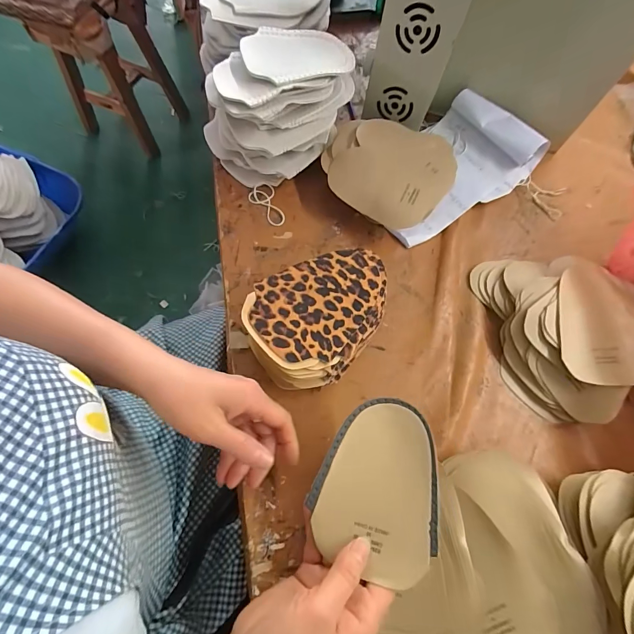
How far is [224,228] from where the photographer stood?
0.45m

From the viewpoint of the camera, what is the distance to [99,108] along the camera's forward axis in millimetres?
1217

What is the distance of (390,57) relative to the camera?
436 millimetres

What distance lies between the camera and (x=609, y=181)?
50.0 centimetres

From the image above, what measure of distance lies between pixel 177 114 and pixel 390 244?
1295 millimetres

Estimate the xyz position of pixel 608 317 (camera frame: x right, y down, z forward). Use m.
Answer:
(0.311, 0.000, 0.375)

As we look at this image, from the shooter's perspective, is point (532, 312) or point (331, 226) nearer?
point (532, 312)

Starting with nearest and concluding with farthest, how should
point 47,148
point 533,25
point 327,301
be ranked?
point 327,301
point 533,25
point 47,148

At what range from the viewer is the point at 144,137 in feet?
4.28

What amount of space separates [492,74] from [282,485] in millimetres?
600

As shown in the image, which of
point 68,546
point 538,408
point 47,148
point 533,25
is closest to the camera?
point 68,546

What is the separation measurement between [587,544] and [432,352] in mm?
207

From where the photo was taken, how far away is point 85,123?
131.1cm

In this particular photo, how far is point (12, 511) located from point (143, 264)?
1.10 m

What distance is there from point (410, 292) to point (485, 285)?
0.303 feet

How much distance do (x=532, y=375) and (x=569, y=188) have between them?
0.967 ft

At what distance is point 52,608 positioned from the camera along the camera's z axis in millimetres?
175

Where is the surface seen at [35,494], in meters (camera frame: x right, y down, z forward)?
(-0.153, 0.096, 0.190)

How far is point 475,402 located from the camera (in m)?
0.38

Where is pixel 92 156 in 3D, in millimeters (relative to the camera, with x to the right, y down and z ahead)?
(-864, -621, 1354)

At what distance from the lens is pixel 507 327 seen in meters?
0.39

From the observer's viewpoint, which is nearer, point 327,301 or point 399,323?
point 327,301

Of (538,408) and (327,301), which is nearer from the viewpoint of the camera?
(327,301)
